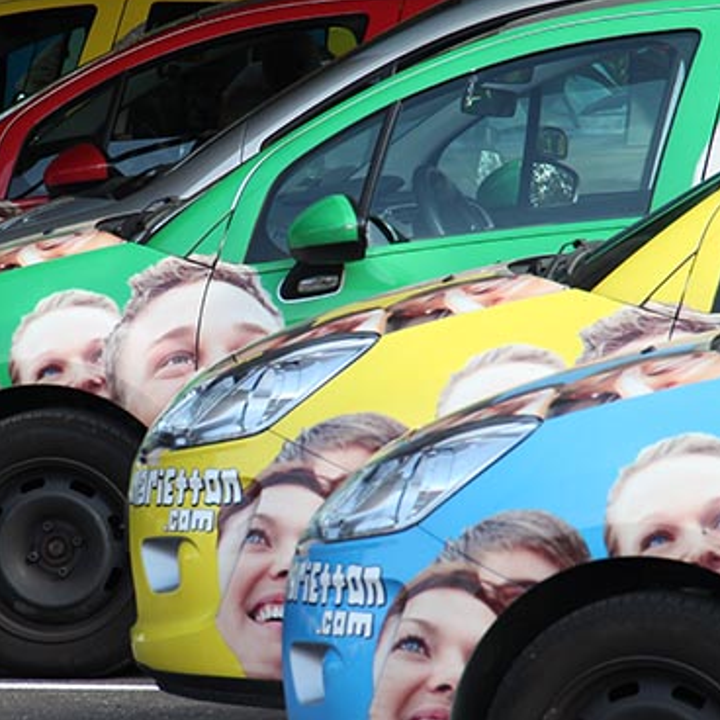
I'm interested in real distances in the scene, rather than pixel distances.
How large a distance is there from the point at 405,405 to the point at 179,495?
0.63m

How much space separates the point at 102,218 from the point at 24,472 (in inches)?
33.6

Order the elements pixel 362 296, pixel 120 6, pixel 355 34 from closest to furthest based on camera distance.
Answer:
pixel 362 296, pixel 355 34, pixel 120 6

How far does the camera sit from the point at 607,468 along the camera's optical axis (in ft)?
24.2

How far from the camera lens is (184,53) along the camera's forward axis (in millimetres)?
14980

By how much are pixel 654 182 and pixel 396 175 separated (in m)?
0.68

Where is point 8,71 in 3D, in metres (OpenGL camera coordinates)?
(-1.54, 1.26, -18.57)

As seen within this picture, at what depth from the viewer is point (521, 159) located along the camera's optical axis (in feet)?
35.9

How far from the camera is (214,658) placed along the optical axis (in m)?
9.48

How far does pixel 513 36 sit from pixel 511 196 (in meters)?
0.42

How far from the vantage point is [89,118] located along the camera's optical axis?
49.0 feet

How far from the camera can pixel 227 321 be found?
11.2 m

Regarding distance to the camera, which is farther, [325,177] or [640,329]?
[325,177]

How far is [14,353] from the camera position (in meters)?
11.6

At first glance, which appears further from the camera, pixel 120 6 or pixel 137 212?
pixel 120 6

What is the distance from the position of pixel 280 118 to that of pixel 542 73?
89 centimetres

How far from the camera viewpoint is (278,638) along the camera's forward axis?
31.0ft

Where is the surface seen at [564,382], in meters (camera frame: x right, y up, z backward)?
(0.38, -0.04, -7.79)

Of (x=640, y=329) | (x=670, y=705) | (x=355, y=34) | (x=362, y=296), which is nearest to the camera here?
(x=670, y=705)

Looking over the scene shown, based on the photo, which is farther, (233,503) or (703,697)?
(233,503)

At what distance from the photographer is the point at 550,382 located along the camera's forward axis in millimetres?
7841

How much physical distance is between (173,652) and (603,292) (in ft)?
4.18

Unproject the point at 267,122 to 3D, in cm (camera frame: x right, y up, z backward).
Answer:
(-25, 64, -1143)
